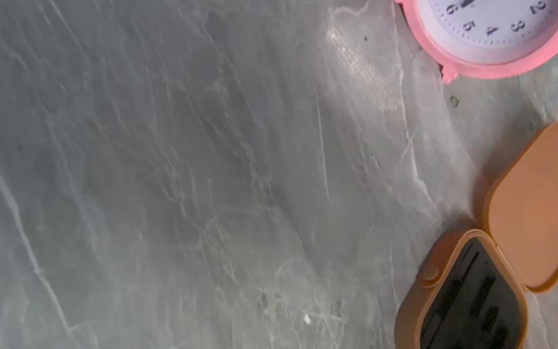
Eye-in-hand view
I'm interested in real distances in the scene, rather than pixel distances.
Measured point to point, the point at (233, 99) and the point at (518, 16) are 7.1 inches apart.
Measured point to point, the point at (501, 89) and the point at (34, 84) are 12.8 inches apart.
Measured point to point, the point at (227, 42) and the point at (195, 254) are 4.1 inches apart.
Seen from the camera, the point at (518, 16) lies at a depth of 9.2 inches.
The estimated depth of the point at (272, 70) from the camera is 8.6 inches.
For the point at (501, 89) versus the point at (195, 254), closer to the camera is the point at (195, 254).
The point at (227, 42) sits 8.2 inches from the camera.
